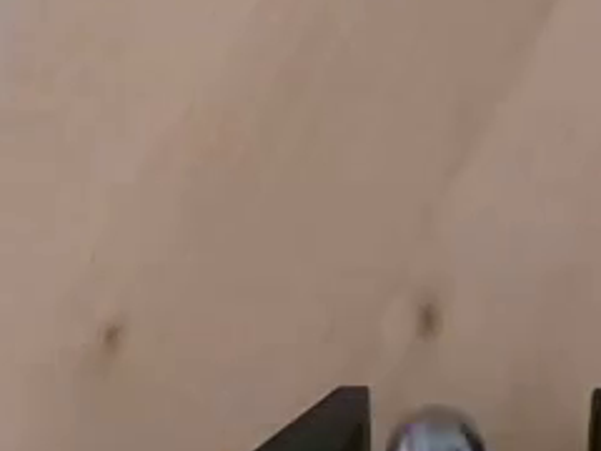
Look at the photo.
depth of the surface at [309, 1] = 15.3 cm
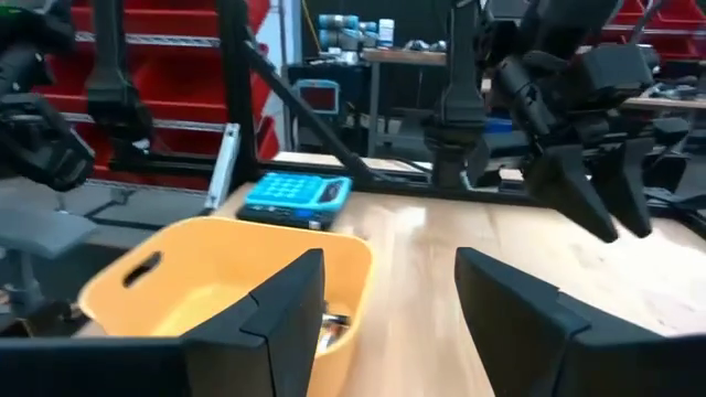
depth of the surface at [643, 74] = 25.1 cm
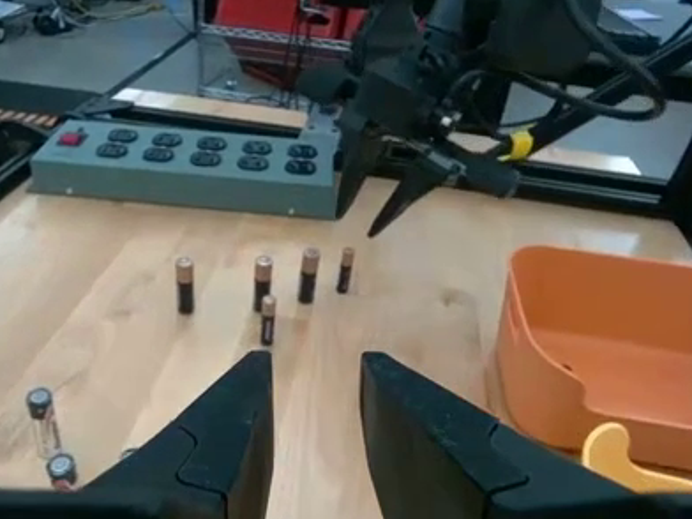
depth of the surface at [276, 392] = 41.4 cm
